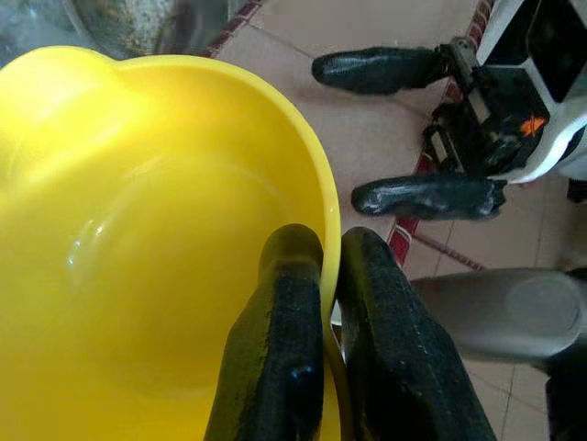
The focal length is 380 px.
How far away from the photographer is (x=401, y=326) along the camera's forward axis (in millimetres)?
61

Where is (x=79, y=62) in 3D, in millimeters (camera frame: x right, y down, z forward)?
(-68, -49, 114)

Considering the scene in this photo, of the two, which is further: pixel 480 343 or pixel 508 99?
pixel 480 343

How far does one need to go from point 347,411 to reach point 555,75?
0.19 m

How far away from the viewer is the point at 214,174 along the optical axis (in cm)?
13.5

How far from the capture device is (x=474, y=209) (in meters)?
0.18

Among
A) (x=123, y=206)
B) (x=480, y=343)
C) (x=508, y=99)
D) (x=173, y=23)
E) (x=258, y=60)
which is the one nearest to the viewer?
(x=123, y=206)

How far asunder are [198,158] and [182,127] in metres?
0.01

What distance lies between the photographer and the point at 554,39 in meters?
0.17

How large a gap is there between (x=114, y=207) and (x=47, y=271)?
0.03 metres

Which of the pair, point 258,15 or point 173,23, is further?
point 173,23

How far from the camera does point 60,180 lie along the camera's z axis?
0.13 metres

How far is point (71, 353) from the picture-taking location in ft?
0.41

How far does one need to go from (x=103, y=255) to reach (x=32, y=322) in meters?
0.03

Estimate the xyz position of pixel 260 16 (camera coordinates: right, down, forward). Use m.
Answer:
(-0.026, -0.145, 0.264)

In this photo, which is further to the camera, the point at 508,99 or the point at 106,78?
the point at 508,99

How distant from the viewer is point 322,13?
0.902ft

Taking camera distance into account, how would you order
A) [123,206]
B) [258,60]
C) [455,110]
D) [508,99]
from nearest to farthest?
1. [123,206]
2. [508,99]
3. [455,110]
4. [258,60]

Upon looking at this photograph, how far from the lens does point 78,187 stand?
136 mm

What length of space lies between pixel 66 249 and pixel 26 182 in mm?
27

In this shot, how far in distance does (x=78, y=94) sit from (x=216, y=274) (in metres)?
0.08

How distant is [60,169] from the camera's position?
0.433 ft

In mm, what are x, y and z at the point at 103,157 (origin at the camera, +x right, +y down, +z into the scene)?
(-72, -23, 135)
